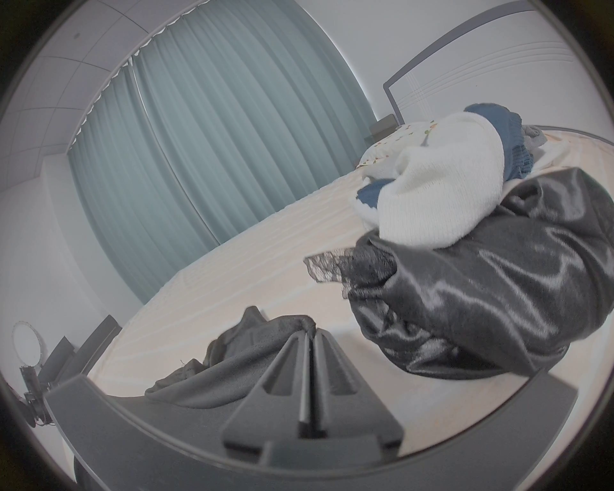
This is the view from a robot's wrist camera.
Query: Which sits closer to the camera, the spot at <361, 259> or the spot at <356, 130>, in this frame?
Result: Looks like the spot at <361, 259>.
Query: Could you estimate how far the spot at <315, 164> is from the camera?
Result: I'd estimate 1.27 metres.
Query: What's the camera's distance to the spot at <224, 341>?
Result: The spot at <224, 341> sits about 0.16 metres away.
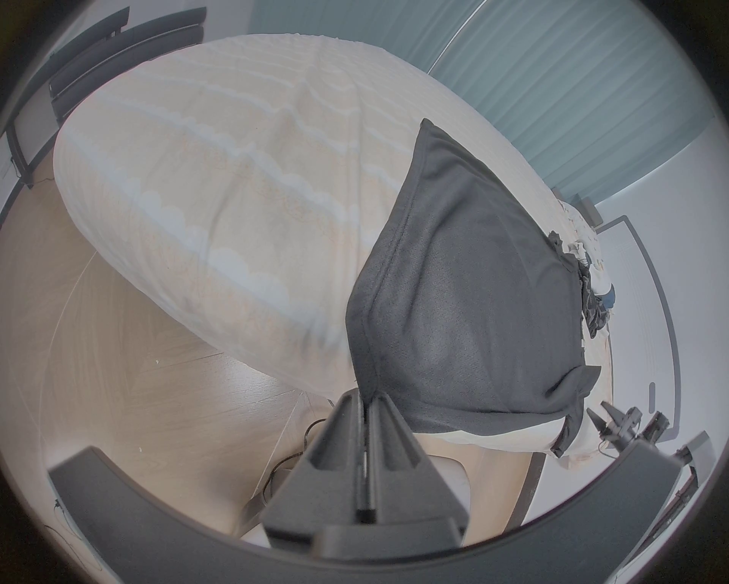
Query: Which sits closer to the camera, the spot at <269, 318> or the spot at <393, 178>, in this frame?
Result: Looks like the spot at <269, 318>.
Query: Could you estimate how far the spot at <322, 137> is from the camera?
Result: I'd estimate 0.16 metres.
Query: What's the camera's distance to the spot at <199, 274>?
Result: The spot at <199, 274> sits about 0.10 metres away.
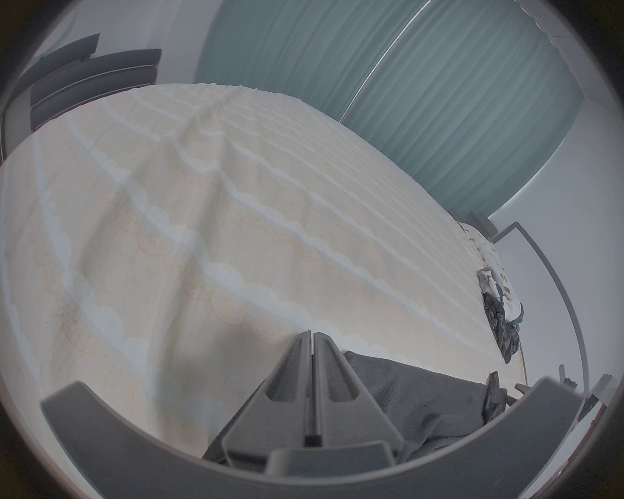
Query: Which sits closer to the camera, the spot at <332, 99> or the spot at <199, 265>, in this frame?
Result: Looks like the spot at <199, 265>.
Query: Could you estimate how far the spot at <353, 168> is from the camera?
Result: I'd estimate 0.39 metres.
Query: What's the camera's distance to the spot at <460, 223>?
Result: The spot at <460, 223> sits about 1.10 metres away.
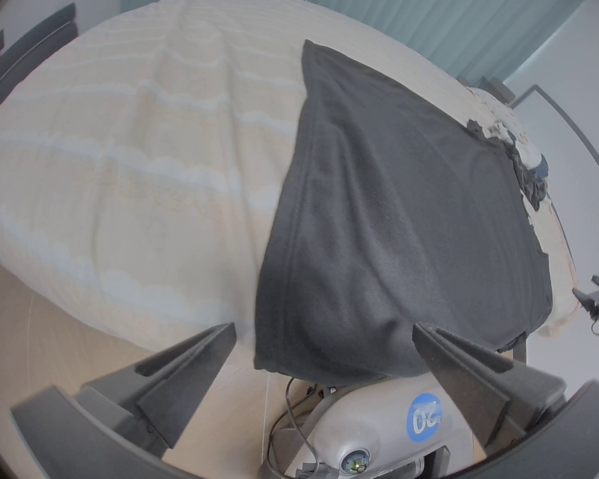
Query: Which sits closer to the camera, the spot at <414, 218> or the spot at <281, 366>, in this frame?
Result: Looks like the spot at <281, 366>.
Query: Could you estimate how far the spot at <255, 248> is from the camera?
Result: I'd estimate 0.11 metres.
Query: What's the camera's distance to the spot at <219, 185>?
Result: The spot at <219, 185> sits about 0.12 metres away.
